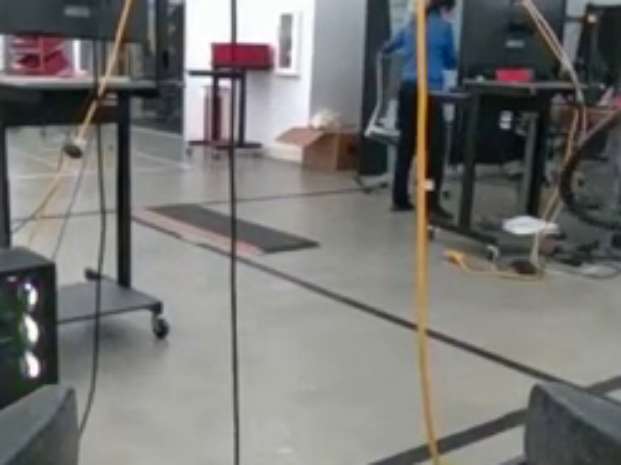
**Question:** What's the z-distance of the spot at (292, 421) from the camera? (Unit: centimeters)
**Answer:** Roughly 222 cm.

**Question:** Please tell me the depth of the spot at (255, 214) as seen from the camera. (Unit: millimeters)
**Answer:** Close to 4448 mm.

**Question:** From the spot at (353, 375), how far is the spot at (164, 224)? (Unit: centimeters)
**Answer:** ~196 cm

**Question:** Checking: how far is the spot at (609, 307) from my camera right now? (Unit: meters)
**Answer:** It's about 3.27 m away.

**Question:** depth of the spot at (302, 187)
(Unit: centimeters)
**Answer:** Around 510 cm.

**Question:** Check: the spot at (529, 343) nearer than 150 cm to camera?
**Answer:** No.

